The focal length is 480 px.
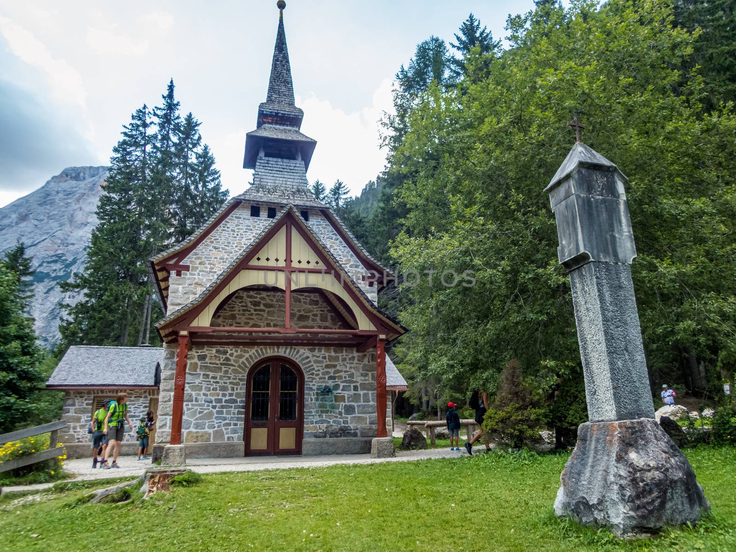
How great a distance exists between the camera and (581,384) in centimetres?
993

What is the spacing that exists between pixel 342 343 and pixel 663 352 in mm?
14143

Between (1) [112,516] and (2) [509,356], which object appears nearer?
(1) [112,516]

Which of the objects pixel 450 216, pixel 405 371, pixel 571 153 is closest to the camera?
pixel 571 153

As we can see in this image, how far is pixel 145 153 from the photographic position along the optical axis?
116 ft

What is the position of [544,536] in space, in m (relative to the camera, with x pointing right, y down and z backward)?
(1.61, 2.37, -4.38)

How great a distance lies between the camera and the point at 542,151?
427 inches

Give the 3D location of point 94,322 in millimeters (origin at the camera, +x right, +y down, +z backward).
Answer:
(-15446, 2642, -27172)

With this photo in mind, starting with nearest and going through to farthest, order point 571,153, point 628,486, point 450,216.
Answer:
point 628,486
point 571,153
point 450,216

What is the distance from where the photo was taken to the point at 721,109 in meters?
12.9

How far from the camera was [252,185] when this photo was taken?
51.3ft

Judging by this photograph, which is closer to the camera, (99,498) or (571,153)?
(571,153)

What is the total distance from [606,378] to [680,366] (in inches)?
978

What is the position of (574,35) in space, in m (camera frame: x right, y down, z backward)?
(5.92, -6.90, -13.79)

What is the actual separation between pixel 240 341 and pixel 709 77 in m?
18.0

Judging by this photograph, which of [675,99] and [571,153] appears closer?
[571,153]

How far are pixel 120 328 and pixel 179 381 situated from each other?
67.9 ft

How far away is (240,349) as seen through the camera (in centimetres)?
1248

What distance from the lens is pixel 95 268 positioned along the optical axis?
28422 millimetres

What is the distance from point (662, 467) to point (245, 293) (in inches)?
427

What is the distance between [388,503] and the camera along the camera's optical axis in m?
6.06

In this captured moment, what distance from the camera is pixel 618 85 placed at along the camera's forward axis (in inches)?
458

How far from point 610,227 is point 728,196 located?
6.99 meters
